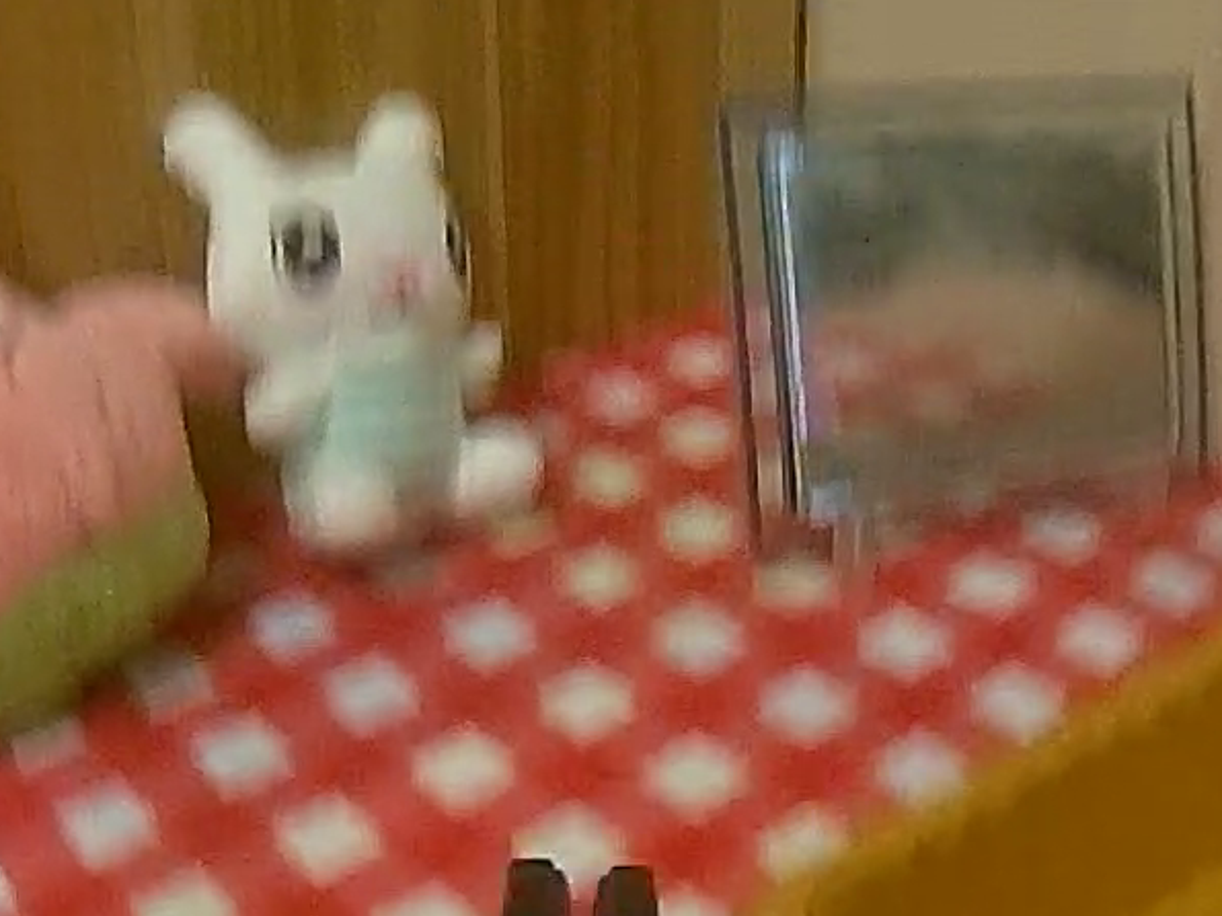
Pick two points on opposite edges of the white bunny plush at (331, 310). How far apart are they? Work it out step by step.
Physical span ≈ 9.9 cm
Edge pixels: (236, 340), (468, 268)
Apparent span = √((468 − 236)² + (340 − 268)²) = 243 px
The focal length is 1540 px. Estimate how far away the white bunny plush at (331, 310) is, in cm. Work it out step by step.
Distance = focal length × physical span / apparent span = 1540 × 9.9 / 243 = 62.7 cm
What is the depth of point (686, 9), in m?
0.748
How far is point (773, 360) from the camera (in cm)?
58.2
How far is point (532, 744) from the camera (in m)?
0.524
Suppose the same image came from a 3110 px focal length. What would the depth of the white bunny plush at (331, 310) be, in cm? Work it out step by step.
Distance = focal length × physical span / apparent span = 3110 × 9.9 / 243 = 126.7 cm
